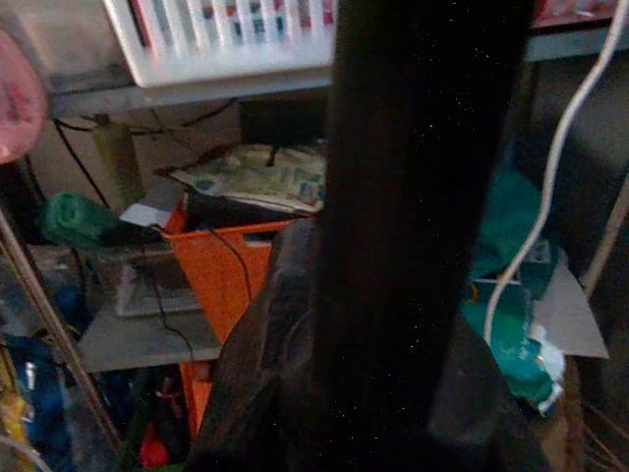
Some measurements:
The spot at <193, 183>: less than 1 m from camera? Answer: yes
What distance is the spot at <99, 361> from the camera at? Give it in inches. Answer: 22.5 in
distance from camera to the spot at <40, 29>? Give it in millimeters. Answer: 394 mm
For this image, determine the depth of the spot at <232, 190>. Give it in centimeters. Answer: 50.7 cm
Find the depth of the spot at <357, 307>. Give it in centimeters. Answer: 5.0 cm
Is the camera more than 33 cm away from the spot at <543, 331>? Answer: yes
